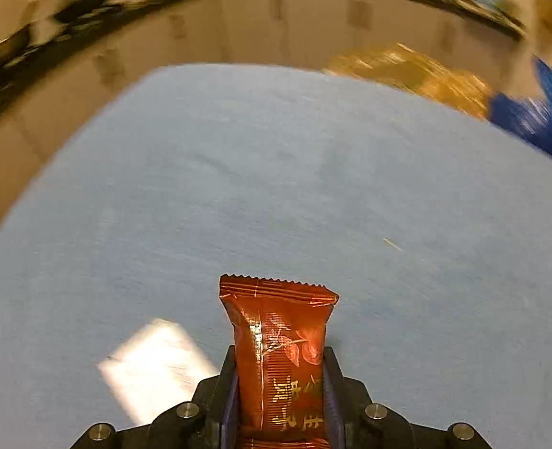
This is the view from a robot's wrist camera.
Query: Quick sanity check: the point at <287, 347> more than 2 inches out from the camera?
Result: Yes
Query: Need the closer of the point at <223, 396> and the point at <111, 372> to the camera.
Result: point at <223, 396>
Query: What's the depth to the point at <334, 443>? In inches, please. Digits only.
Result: 2.5
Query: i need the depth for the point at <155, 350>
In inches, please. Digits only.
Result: 5.8
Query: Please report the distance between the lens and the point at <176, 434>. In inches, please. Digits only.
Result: 2.2
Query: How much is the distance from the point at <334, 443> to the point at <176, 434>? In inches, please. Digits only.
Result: 1.7
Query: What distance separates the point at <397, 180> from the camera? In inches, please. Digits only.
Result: 8.5
